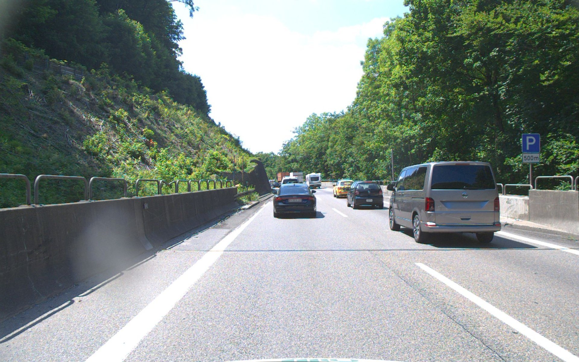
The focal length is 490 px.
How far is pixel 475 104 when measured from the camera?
97.9ft

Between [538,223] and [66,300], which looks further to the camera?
[538,223]

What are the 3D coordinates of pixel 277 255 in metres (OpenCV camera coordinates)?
(-0.36, 1.55, 10.30)

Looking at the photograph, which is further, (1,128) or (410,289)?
(1,128)

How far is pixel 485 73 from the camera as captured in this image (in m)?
29.2

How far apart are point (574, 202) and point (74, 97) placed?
36.9 metres

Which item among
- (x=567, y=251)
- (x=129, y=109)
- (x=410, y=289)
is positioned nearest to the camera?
(x=410, y=289)

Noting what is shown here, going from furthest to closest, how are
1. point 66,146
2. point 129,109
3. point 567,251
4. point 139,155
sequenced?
point 129,109, point 139,155, point 66,146, point 567,251

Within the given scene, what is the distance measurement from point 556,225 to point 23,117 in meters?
29.8

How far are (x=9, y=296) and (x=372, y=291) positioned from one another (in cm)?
459

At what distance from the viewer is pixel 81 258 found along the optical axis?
24.9 feet

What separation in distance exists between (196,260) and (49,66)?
39.8 m

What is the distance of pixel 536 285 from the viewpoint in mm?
7257

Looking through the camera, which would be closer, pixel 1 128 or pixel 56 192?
pixel 56 192

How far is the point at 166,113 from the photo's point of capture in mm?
52646

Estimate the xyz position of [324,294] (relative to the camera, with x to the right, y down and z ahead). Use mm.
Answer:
(421, 1546, 6783)

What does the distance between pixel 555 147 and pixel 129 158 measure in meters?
26.9

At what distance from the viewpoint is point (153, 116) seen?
48.0 meters

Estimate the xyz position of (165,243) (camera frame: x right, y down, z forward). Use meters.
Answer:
(-3.20, 1.54, 12.06)

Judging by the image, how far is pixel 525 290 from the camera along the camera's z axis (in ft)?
22.7

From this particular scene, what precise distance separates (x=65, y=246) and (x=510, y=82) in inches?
984

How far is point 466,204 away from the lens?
10967 millimetres

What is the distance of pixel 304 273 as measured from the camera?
8314 millimetres
